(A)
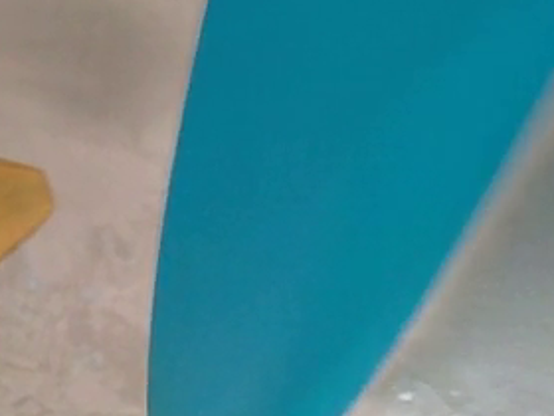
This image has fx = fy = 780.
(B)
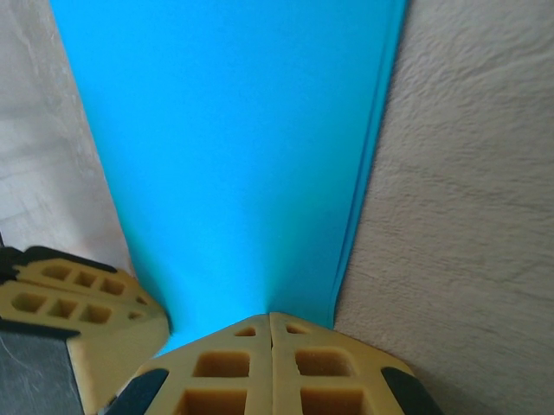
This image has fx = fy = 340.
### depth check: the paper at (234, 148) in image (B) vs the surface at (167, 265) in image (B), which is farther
surface at (167, 265) in image (B)

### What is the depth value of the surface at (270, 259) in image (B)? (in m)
0.082

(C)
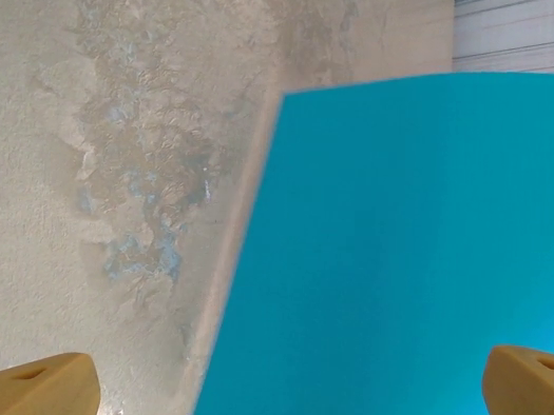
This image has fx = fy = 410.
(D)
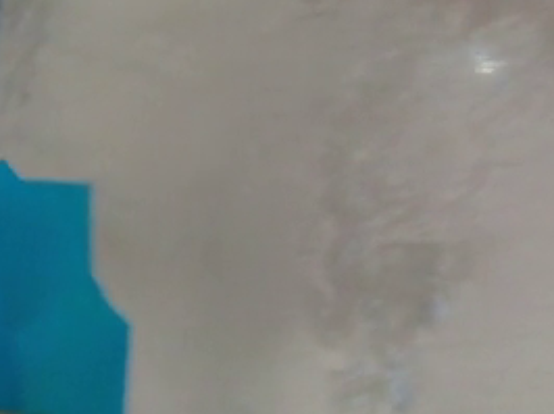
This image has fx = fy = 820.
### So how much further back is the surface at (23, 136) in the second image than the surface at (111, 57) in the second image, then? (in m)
0.109

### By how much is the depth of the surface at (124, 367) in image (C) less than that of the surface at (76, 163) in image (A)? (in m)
0.196

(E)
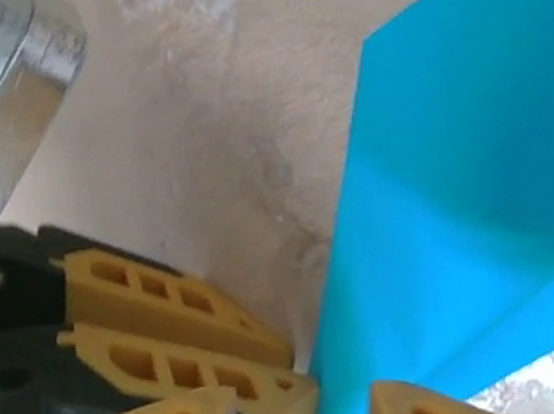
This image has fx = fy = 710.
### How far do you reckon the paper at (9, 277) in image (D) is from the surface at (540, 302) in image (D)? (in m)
0.202

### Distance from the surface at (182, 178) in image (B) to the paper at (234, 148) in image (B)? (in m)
0.026

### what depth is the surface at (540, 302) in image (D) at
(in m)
0.308

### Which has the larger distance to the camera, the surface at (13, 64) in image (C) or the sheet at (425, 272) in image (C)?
sheet at (425, 272) in image (C)

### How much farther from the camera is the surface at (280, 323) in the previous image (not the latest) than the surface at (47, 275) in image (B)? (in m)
0.285

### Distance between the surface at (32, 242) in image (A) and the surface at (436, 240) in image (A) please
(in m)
0.238

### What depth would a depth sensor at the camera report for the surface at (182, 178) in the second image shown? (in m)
0.094

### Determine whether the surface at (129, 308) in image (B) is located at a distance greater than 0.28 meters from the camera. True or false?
False.

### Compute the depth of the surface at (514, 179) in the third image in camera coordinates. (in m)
0.188

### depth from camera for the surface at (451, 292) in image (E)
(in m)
0.130

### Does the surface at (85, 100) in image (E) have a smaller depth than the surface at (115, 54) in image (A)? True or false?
True.

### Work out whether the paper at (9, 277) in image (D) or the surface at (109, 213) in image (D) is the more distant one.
surface at (109, 213) in image (D)

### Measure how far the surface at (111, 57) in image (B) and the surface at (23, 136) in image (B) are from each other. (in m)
0.152

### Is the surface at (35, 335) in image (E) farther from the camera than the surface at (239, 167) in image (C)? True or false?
False.

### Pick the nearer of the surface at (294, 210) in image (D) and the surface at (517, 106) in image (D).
surface at (517, 106) in image (D)

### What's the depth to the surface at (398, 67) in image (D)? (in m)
0.394

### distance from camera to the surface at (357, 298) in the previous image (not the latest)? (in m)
0.388

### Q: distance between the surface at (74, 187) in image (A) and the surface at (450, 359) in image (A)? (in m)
0.207

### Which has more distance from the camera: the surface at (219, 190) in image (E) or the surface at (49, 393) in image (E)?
surface at (219, 190) in image (E)

